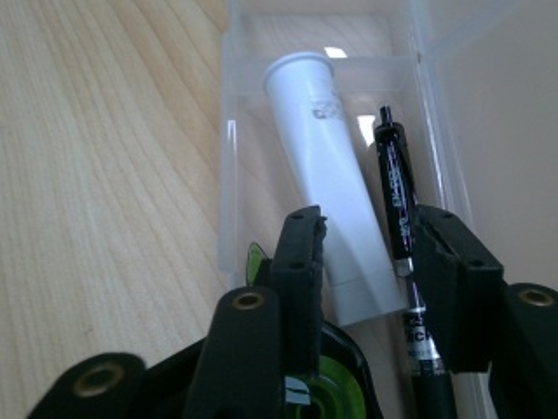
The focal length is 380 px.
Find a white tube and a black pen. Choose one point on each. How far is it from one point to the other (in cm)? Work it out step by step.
White tube: at (299, 82), depth ≈ 12.4 cm
Black pen: at (433, 391), depth ≈ 11.2 cm
Gap across the image ≈ 10.4 cm
Depth gap = 12.4 - 11.2 = 1.2 cm
Distance = √(gap across the image² + depth gap²) = √(10.4² + 1.2²) = 10.5 cm
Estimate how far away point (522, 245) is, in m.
0.139
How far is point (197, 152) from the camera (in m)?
0.142
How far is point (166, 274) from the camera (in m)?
0.127
